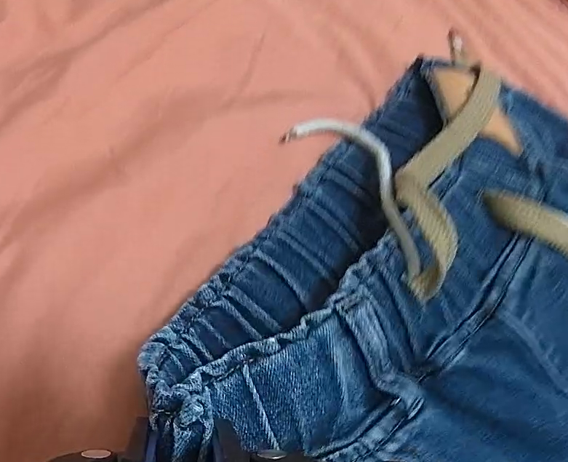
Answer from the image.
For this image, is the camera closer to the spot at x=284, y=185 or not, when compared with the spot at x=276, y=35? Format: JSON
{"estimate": true}

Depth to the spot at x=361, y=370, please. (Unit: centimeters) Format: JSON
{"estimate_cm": 18.4}

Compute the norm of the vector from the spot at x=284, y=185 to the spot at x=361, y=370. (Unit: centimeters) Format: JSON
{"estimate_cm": 10.5}

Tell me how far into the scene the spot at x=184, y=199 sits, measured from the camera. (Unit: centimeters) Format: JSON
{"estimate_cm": 23.6}

